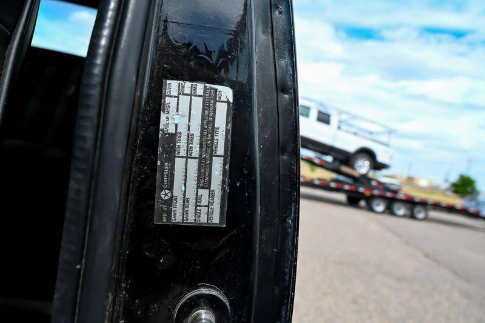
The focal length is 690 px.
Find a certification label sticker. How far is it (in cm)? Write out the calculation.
Position in the image: (193, 154)
Edges: (189, 224), (197, 83)
Size in the image = √((197 − 189)² + (224 − 83)²) = 141 px
Actual size ≈ 10.0 cm
Depth = focal length × actual size ÷ size in the image = 690 × 10.0 ÷ 141 = 48.9 cm
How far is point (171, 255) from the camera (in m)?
0.492
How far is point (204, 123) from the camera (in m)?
0.491
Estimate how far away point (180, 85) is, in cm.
49.2
